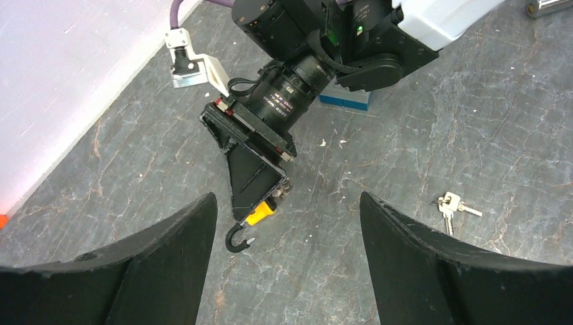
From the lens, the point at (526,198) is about 12 inches away.
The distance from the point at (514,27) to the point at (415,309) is 17 inches.
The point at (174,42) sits 11 inches from the camera.
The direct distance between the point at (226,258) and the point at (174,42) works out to 10 inches.
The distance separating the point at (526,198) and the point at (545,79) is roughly 6 inches.
